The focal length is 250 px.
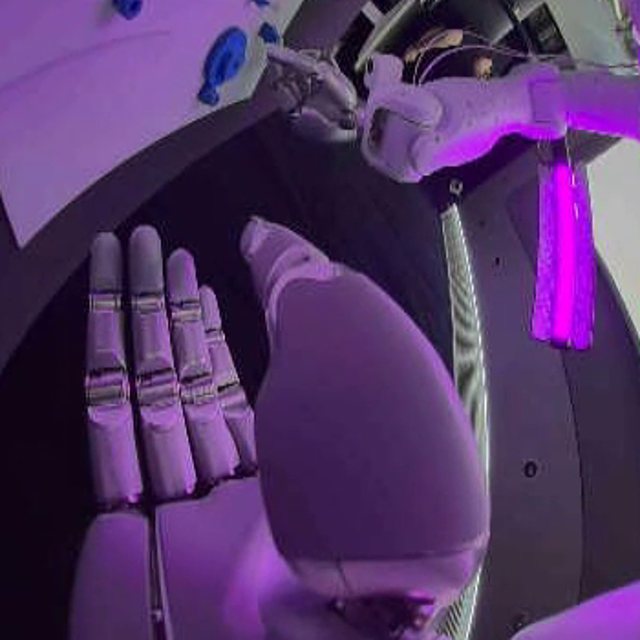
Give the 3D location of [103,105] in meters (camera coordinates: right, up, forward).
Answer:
(-0.149, 0.130, 0.107)

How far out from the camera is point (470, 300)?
1.779m

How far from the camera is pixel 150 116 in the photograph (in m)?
0.170

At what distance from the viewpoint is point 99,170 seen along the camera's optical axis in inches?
5.81

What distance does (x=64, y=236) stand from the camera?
0.484ft

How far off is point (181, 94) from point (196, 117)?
0.205 feet

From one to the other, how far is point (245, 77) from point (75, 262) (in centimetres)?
31.2

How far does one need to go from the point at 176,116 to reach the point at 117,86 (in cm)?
11.0

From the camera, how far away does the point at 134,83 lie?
0.122 metres

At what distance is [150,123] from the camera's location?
0.177 metres

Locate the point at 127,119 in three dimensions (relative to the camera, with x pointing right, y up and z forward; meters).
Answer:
(-0.158, 0.142, 0.143)

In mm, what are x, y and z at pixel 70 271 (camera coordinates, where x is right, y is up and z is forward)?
(-272, 47, 180)

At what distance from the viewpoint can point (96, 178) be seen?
0.147 metres

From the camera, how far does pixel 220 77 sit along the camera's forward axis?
21.2 cm

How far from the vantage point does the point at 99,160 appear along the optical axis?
0.140m

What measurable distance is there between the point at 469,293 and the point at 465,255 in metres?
0.364

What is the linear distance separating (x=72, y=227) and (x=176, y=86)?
0.499 feet
